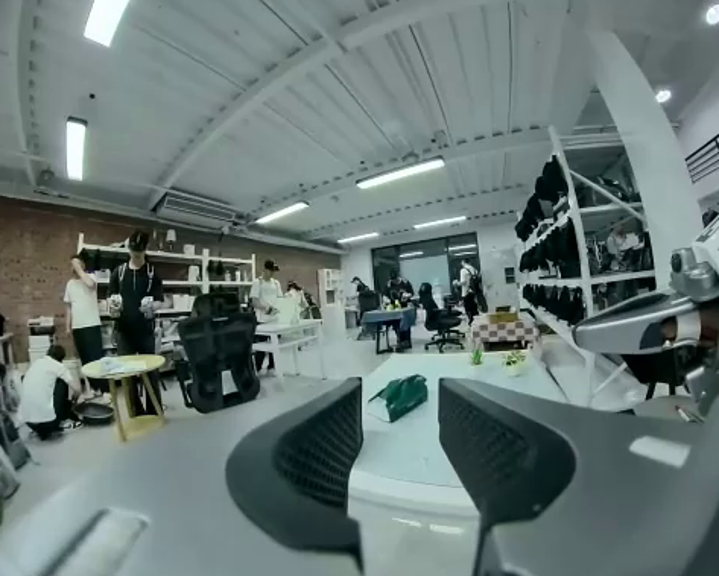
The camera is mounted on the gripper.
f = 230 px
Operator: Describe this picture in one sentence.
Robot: A gripper with two black jaws faces a white table in a large, bright workroom where several people are busy among shelves, tables and chairs.
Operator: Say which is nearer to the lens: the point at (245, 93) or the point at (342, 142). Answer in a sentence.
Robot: In the depth comparison of the point at (245, 93) and the point at (342, 142), the closer one is the point at (245, 93).
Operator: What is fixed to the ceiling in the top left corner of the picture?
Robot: It is a bright ceiling light.
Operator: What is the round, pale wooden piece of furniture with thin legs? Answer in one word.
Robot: Table
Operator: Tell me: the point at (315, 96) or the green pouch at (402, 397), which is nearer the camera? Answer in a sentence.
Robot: Comparing how far the point at (315, 96) and the green pouch at (402, 397) are from the camera, the nearer is the green pouch at (402, 397).
